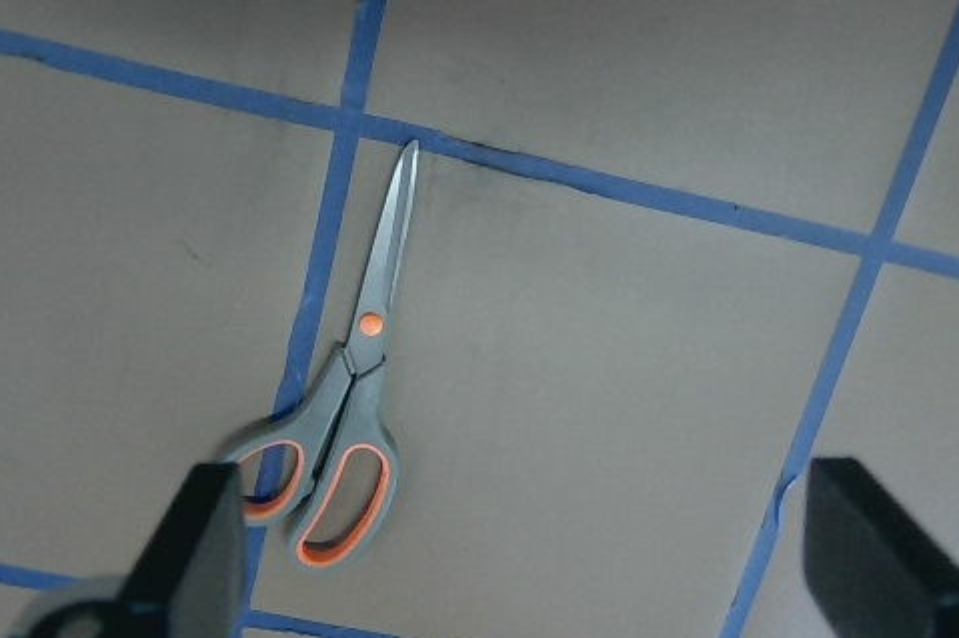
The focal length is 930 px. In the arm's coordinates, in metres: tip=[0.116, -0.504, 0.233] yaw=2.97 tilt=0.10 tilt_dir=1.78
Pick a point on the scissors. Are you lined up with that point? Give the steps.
Scissors: pixel (335, 427)
Going straight down, the gripper lands at: (454, 244)
Offset right in the image: about -0.053 m
Offset up in the image: about -0.081 m
Image right, in the arm's axes = (cos(yaw), sin(yaw)) = (cos(2.97), sin(2.97)) = (-0.985, 0.171)
Image up, in the arm's axes = (-sin(yaw), cos(yaw)) = (-0.171, -0.985)
Move = offset right * image right + offset up * image up = -0.053 * (-0.985, 0.171) + (-0.081) * (-0.171, -0.985) = (0.066, 0.071) m
New position = tip + move = (0.116, -0.504) + (0.066, 0.071) = (0.182, -0.433) m
Length of the move = sqrt(0.066^2 + 0.071^2) = 0.097 m
Lined up (within 0.02 m)? 0.097 >= 0.02, so no
